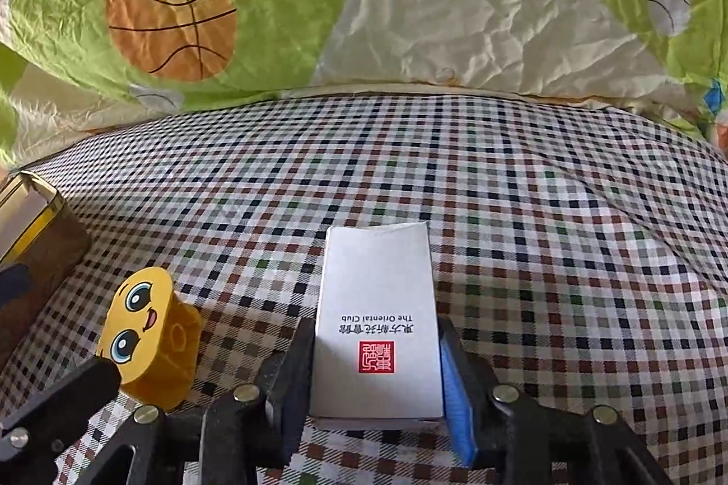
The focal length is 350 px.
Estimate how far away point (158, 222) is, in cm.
21.5
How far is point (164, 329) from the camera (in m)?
0.119
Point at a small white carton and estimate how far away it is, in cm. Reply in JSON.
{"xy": [376, 354], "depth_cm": 10.3}
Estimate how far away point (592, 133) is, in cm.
24.5
